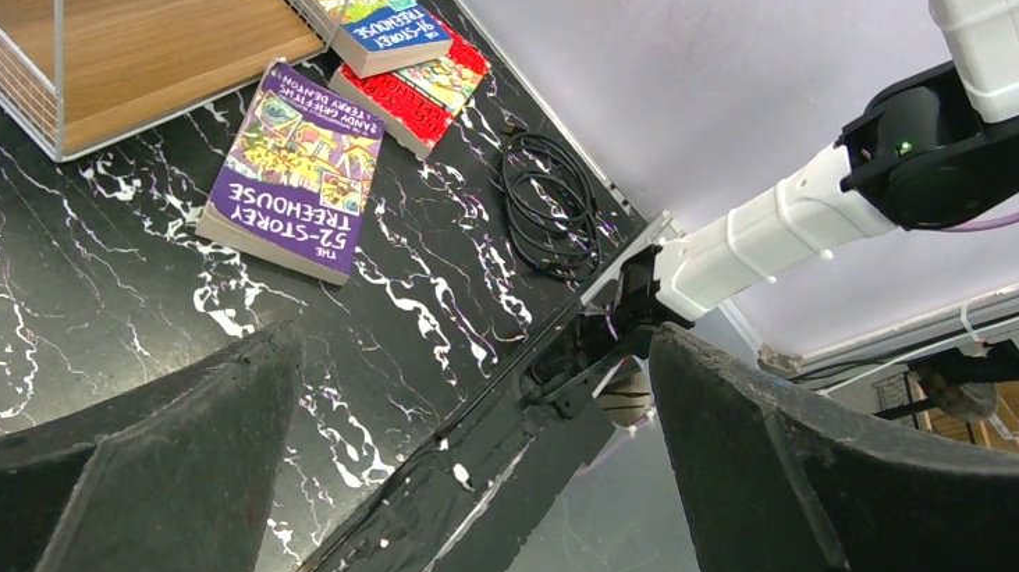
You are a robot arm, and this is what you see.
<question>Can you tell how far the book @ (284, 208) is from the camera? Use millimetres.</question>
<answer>About 525 millimetres.</answer>
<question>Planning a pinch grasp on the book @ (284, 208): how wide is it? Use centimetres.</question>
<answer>About 12.7 centimetres.</answer>
